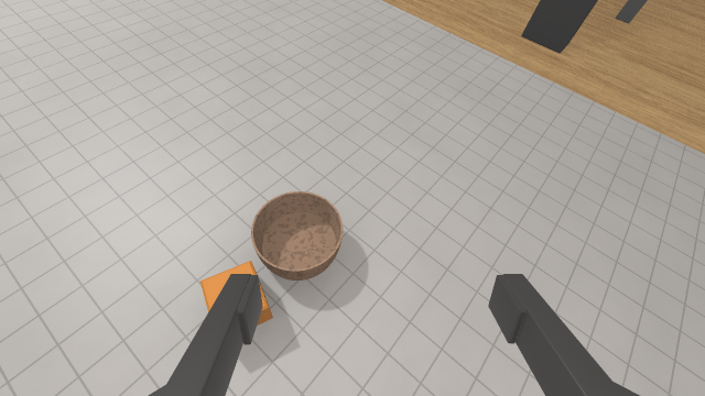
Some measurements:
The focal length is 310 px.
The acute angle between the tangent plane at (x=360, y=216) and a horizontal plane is 0 degrees.
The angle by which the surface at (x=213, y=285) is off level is 0 degrees.
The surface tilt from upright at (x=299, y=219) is 90 degrees.
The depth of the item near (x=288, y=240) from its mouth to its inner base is 2.1 cm.
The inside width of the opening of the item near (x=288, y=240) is 5.3 cm.
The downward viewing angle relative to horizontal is 55 degrees.
